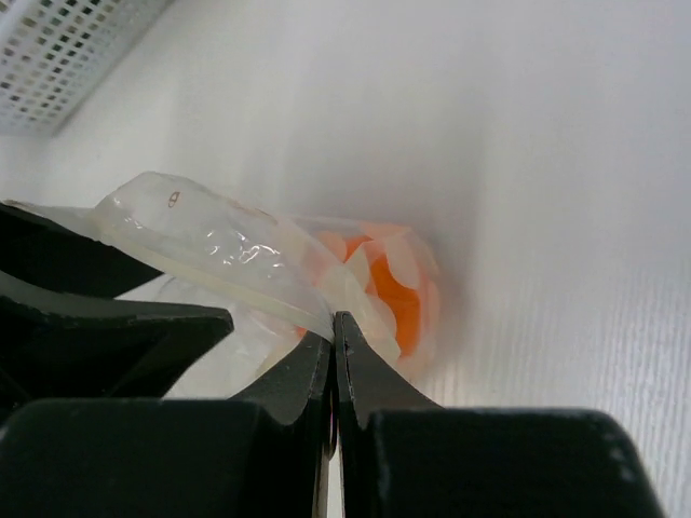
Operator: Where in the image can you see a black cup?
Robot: The camera can't see the black cup from here.
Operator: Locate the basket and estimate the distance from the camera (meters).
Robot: column 66, row 54, 0.36 meters
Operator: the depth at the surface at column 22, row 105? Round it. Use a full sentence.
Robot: Looking through the camera, the surface at column 22, row 105 is about 0.38 meters away.
